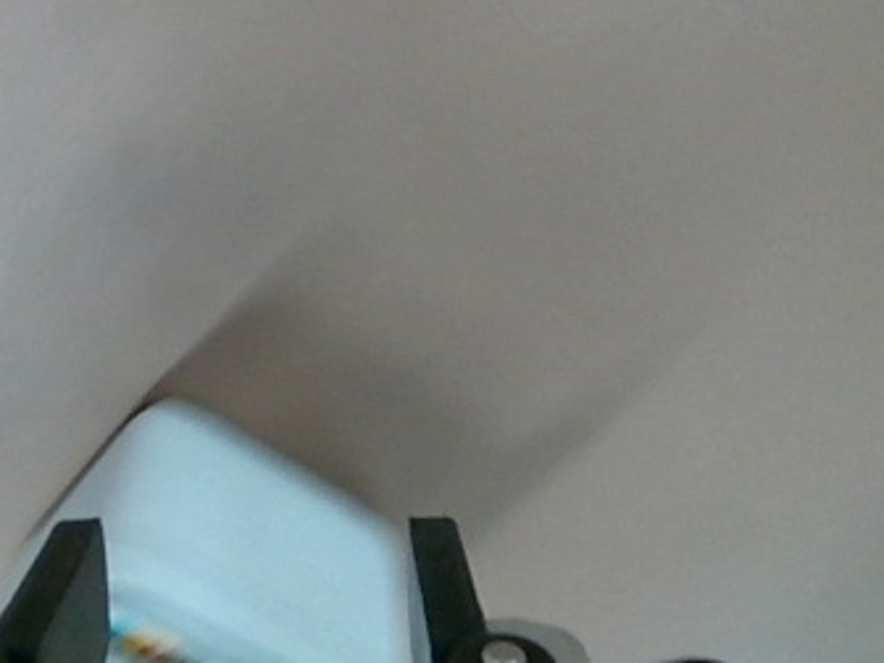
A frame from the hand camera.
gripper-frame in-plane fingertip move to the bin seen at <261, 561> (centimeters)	1.2 to the left / 11.8 down
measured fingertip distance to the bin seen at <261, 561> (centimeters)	26.6
